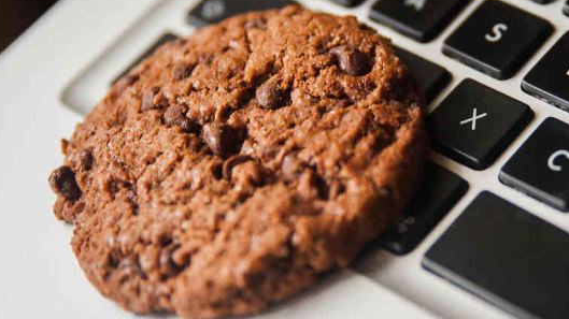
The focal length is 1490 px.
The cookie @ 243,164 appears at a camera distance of twenty-seven centimetres.
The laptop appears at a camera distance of twenty-eight centimetres.
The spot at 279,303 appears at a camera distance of twenty-seven centimetres.
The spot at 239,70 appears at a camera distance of twenty-nine centimetres.
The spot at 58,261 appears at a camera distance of twenty-nine centimetres.
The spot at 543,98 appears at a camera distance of twenty-nine centimetres.
